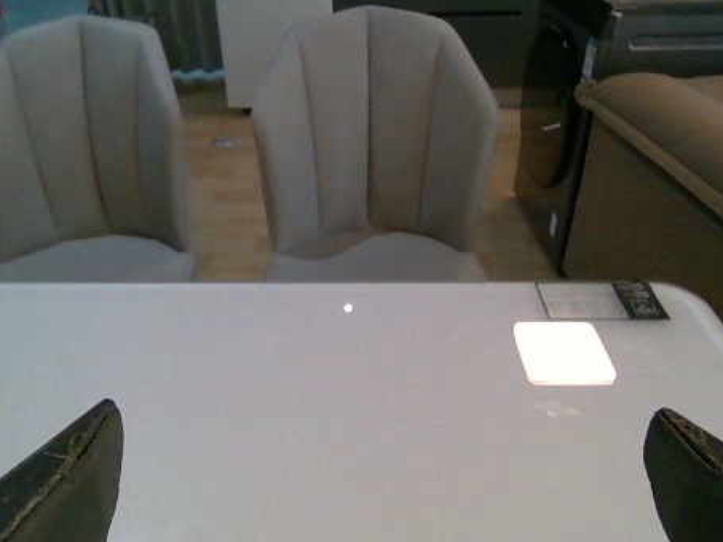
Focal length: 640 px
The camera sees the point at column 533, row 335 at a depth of 710 millimeters.
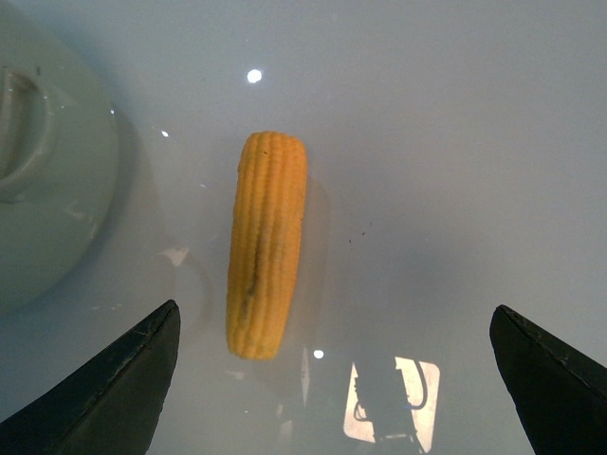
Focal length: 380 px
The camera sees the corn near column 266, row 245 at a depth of 244 millimeters.
